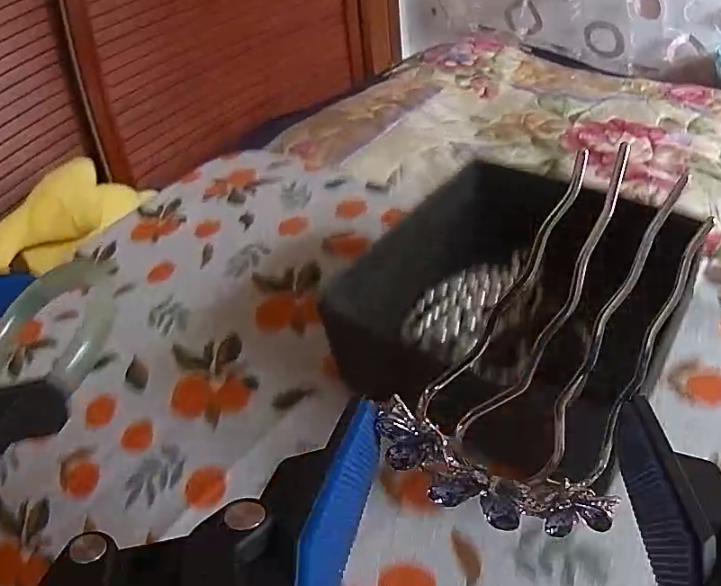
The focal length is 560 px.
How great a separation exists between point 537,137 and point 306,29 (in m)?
0.580

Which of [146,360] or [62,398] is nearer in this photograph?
[62,398]

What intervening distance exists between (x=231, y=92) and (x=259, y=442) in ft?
3.190

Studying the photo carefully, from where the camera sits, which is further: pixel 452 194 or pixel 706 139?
pixel 706 139

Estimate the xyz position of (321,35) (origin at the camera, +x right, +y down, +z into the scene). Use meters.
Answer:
(-0.115, -0.594, 1.204)

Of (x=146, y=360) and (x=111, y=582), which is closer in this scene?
(x=111, y=582)

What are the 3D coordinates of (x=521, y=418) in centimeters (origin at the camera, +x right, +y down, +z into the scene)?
(5.3, 4.3, 18.0)

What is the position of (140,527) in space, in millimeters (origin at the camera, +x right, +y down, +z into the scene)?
(-103, 101, 218)

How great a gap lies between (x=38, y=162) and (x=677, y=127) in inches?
48.75

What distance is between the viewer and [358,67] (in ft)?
4.431

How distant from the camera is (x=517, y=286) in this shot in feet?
0.882

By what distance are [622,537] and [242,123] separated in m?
1.100

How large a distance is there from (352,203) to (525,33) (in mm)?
1934

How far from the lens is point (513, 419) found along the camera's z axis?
0.597 ft

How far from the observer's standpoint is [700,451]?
19.0 centimetres

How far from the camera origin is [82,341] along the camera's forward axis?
0.158 metres

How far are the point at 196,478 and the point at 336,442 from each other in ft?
0.505

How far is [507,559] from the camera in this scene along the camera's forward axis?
0.594ft

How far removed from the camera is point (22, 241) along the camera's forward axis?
0.590 metres

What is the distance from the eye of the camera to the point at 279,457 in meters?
0.235

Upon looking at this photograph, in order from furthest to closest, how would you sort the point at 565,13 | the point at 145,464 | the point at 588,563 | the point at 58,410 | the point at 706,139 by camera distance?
the point at 565,13 > the point at 706,139 > the point at 145,464 > the point at 588,563 > the point at 58,410

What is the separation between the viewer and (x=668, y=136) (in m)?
0.965

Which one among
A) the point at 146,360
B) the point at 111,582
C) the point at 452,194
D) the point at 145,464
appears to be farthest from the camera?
the point at 146,360
